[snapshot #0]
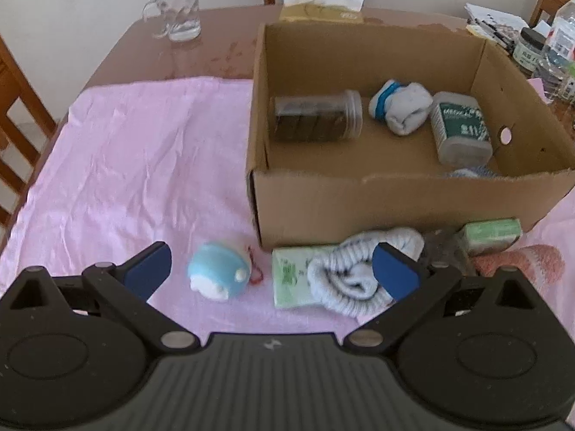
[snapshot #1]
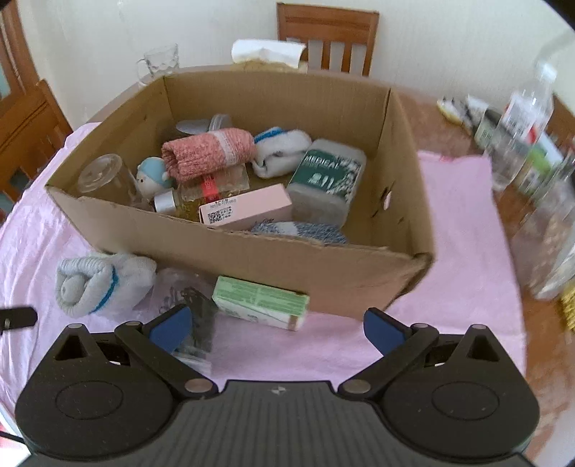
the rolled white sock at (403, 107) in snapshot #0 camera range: 13 in.
